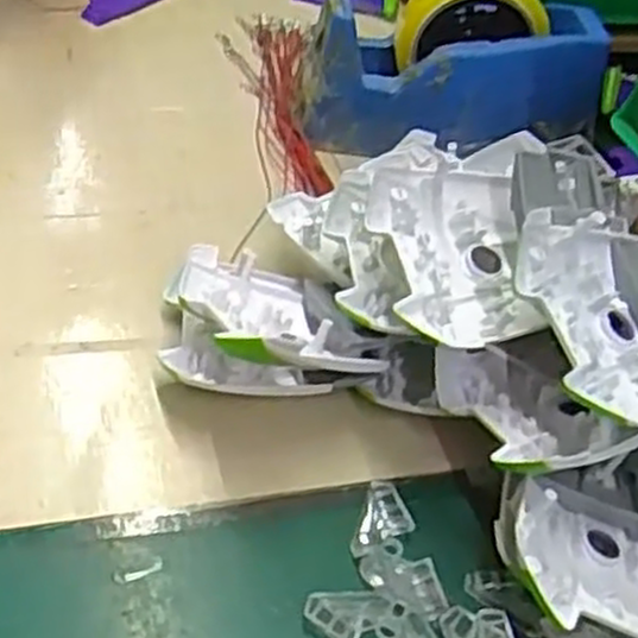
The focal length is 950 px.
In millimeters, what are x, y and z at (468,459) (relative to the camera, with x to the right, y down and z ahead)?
(74, 70, 479)

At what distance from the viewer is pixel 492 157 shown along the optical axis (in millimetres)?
482

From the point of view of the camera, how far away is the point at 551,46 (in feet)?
2.06

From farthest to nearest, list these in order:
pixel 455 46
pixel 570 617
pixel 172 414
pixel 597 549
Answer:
1. pixel 455 46
2. pixel 172 414
3. pixel 597 549
4. pixel 570 617

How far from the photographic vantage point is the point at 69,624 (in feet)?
1.26

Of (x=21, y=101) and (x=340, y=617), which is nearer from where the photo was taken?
(x=340, y=617)

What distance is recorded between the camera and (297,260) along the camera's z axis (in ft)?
1.74

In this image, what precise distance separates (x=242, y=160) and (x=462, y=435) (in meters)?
0.24

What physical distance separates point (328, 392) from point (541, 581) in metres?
0.14

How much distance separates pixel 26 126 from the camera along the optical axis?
24.33 inches

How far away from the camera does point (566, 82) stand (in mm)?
649

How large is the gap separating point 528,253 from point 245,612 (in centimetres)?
19.8

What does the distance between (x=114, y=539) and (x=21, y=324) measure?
0.460 ft

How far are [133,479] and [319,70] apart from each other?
12.44 inches

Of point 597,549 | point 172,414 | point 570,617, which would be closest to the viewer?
point 570,617

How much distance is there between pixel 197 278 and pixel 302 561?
0.487 ft

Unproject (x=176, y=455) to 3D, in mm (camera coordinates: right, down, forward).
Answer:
(-69, 66, 456)

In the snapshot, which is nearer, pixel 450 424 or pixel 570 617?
pixel 570 617

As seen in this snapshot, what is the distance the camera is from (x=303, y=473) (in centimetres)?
45.7

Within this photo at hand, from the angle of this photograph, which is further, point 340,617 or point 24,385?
point 24,385

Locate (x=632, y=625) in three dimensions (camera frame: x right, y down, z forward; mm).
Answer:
(125, 122, 387)

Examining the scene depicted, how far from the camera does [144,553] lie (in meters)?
0.41

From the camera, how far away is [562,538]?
41.0 cm
